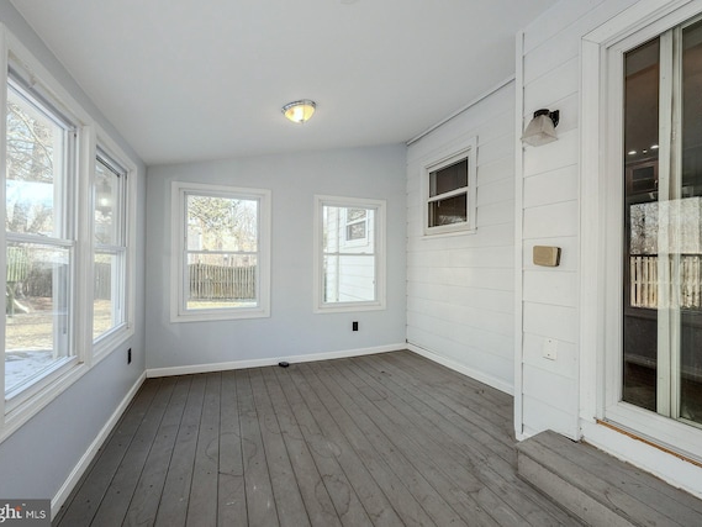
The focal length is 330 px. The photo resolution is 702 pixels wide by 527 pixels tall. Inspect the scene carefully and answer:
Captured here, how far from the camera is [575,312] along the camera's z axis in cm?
186

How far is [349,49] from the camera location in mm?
2087

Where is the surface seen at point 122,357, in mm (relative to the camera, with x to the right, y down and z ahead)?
(-1912, 787, 2859)

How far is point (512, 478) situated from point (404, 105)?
305 centimetres

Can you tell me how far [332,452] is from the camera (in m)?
2.18

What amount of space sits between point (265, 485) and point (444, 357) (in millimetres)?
2608

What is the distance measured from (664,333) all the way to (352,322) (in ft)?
10.7

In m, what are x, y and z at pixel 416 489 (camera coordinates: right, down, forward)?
(0.36, 1.24, 1.82)

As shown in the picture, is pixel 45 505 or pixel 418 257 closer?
pixel 45 505

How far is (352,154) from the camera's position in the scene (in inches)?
174

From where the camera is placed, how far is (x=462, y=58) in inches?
97.7

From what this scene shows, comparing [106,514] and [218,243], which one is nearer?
[106,514]

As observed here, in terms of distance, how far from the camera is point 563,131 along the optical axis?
1928 millimetres

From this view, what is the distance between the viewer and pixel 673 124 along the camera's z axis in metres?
1.55

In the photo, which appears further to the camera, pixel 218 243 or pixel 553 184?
pixel 218 243

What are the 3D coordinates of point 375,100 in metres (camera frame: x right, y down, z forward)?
(0.22, -1.42, 2.91)

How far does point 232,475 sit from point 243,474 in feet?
0.20

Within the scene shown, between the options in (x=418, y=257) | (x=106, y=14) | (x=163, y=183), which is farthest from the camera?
(x=418, y=257)

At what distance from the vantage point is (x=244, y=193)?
3918 mm

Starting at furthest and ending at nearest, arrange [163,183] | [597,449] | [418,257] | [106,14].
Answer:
[418,257]
[163,183]
[597,449]
[106,14]

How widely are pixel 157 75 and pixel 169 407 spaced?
8.25 feet

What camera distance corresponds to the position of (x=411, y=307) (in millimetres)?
4614

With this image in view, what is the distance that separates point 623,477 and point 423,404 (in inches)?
60.0
